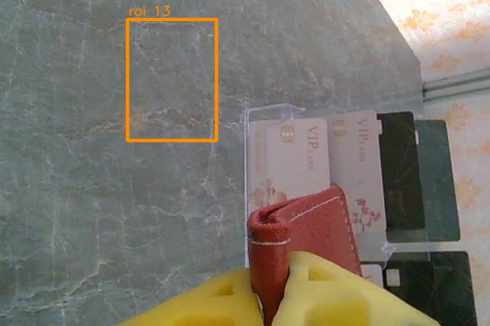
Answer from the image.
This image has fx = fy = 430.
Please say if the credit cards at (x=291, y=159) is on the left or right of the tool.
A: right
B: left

A

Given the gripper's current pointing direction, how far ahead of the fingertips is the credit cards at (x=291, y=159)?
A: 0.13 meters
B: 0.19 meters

B

